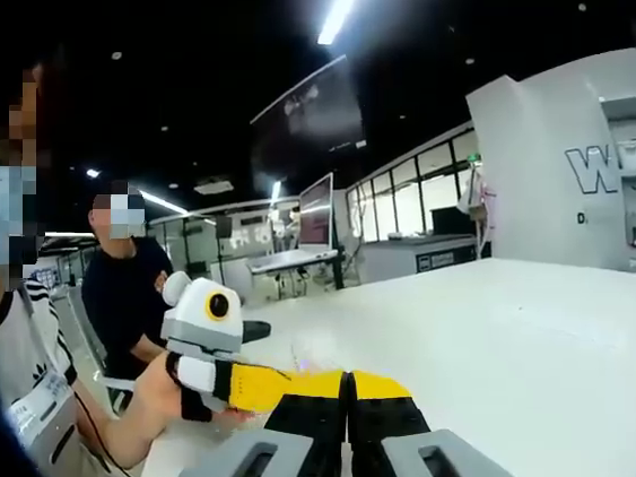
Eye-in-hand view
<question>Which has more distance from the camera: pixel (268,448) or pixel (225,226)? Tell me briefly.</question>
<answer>Pixel (225,226), by depth.</answer>
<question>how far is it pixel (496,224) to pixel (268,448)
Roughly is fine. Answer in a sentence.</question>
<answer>The distance is about 131 inches.</answer>
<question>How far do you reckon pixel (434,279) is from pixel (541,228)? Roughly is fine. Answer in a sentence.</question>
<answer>The distance is about 96 inches.</answer>
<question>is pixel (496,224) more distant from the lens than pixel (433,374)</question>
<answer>Yes</answer>
